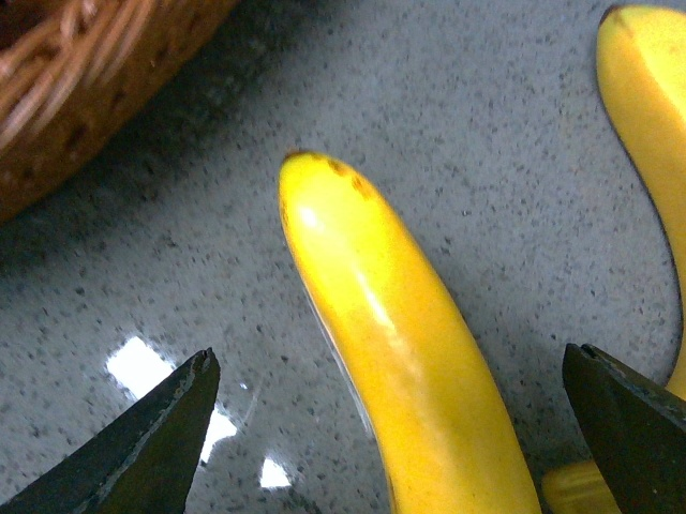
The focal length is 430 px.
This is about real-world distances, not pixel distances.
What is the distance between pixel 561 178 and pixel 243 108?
0.439ft

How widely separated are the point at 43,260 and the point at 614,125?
0.233 metres

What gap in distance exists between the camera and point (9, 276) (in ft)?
0.505

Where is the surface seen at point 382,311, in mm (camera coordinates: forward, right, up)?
(116, 10, -13)

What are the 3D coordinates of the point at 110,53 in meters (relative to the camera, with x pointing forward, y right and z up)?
(0.100, -0.055, 0.050)

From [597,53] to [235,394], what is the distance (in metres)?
0.199

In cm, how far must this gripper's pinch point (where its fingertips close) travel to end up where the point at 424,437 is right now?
2.5

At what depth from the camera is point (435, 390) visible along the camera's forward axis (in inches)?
4.29

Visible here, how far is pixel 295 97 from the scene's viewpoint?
182mm

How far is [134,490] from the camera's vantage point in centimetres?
7.2

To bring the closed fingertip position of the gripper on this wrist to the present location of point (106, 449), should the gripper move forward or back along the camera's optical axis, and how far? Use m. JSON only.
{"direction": "back", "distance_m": 0.034}

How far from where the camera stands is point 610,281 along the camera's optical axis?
159 mm

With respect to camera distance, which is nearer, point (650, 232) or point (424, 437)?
point (424, 437)

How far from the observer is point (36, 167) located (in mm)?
128

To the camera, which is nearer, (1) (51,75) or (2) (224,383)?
(1) (51,75)

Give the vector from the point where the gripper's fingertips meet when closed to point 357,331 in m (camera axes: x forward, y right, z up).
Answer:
(0.016, -0.004, 0.004)

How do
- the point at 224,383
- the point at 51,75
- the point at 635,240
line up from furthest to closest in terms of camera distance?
the point at 635,240 → the point at 224,383 → the point at 51,75

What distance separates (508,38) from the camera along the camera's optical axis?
0.196 meters

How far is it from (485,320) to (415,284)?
0.160 feet

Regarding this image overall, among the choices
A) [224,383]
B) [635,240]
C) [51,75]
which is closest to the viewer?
[51,75]

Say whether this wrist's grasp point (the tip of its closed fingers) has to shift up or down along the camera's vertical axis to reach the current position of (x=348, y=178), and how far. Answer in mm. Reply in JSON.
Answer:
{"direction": "up", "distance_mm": 48}

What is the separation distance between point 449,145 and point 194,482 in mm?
156

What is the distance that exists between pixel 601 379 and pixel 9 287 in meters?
0.186

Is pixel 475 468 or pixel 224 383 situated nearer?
pixel 475 468

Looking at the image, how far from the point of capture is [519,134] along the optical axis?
0.179 meters

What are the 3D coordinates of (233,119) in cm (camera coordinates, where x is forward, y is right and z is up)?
(17.6, -4.6, 5.9)

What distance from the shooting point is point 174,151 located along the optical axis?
17.0 centimetres
